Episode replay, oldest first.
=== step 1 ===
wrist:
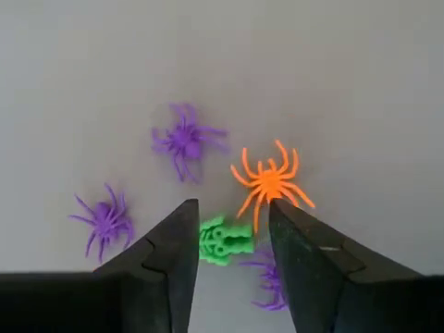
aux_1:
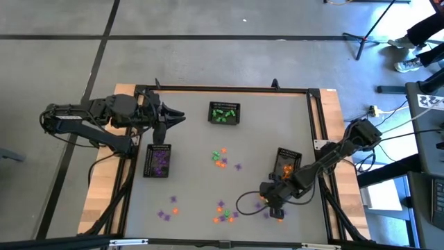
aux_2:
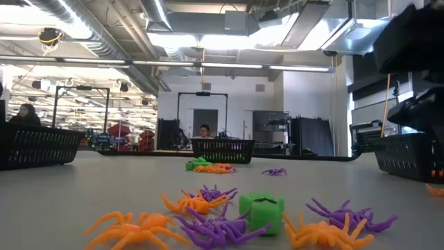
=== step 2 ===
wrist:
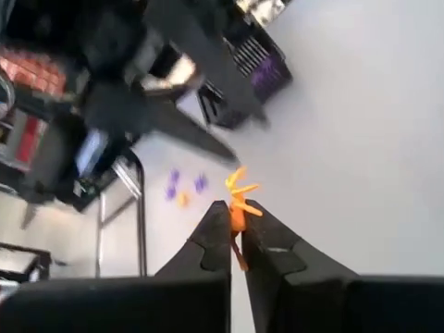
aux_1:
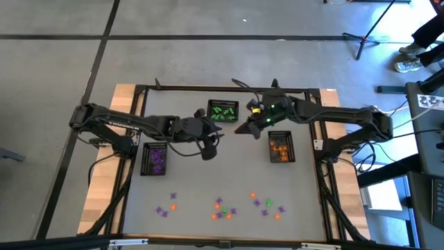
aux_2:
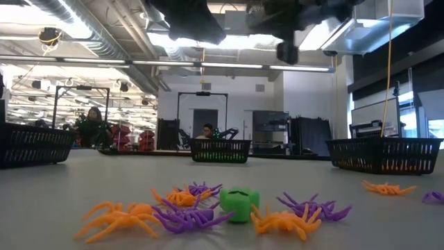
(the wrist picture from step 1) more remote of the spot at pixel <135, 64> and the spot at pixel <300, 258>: the spot at pixel <135, 64>
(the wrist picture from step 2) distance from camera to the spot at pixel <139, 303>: 3.5 centimetres
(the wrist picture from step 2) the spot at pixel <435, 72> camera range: 32.2 centimetres
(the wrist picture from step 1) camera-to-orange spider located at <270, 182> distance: 12.0 centimetres
